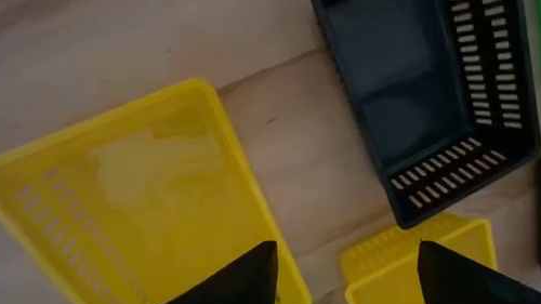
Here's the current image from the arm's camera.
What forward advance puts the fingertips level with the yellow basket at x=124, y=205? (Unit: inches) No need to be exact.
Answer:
Around 4 in forward.
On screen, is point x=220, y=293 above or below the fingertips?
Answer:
Point x=220, y=293 appears below the fingertips in the shot.
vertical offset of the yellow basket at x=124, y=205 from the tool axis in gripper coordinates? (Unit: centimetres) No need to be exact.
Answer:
For the arm to point straight at the yellow basket at x=124, y=205, its up/down shift in the gripper's frame is 3 cm down.
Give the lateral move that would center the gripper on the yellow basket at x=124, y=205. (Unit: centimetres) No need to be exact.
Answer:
Roughly 14 cm left for the yellow basket at x=124, y=205.
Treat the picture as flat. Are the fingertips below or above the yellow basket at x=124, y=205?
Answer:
In the picture, the fingertips are below the yellow basket at x=124, y=205.
